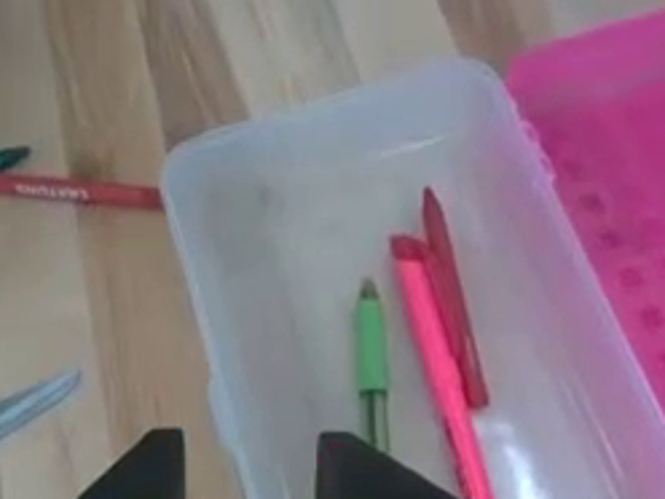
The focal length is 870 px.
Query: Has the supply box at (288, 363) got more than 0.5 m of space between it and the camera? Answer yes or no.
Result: No.
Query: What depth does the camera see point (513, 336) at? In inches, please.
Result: 13.1
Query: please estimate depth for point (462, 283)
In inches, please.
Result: 13.5
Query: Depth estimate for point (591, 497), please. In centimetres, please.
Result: 30.8
